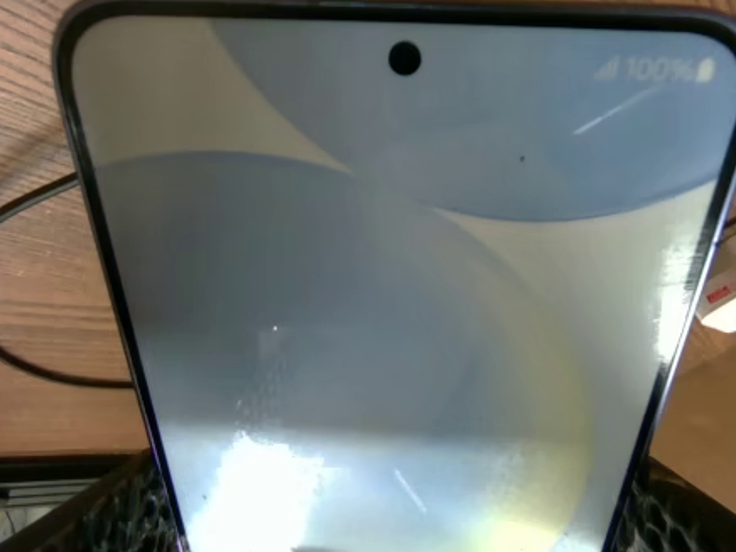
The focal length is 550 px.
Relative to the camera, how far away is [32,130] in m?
0.199

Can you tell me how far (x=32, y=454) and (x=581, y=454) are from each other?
0.447m

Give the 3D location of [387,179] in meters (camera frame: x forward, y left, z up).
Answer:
(0.061, -0.002, 0.011)

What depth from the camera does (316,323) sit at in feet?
0.232

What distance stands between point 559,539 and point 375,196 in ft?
0.209

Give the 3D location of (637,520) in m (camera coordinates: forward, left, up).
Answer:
(0.081, -0.042, -0.038)

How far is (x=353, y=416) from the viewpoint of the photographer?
0.077 meters

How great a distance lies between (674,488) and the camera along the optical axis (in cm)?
7.5

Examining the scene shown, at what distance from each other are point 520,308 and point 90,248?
0.235 meters

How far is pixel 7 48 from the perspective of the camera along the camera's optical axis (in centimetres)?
17.4

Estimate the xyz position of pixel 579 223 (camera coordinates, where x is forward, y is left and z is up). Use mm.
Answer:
(61, -24, 6)

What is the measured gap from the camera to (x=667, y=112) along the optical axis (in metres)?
0.054

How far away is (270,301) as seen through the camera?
7.0cm

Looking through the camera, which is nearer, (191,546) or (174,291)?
(174,291)

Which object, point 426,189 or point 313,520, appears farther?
point 313,520

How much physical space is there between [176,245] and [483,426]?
4.7 centimetres

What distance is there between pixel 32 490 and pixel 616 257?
18.80 inches

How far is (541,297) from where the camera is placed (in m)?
0.066

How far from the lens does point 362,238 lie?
6.5 centimetres

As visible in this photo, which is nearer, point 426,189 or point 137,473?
point 426,189

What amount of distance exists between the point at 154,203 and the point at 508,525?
0.070 metres
